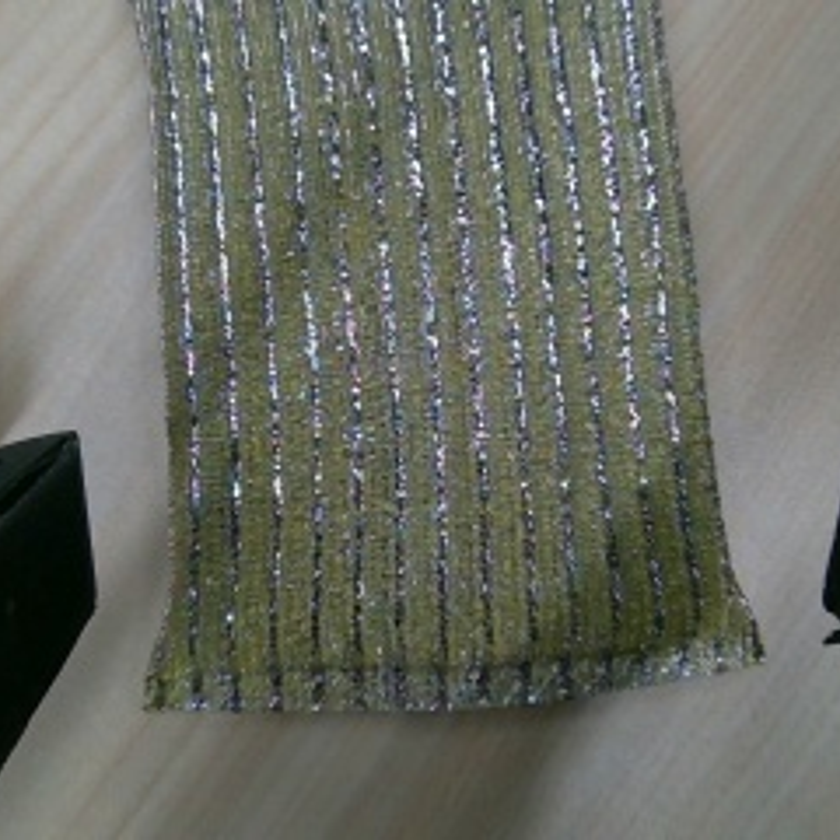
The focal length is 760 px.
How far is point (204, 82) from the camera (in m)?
0.137
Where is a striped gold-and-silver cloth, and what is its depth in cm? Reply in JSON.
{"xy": [446, 526], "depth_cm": 12.7}
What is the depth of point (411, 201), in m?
0.135
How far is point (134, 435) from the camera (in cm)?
12.9
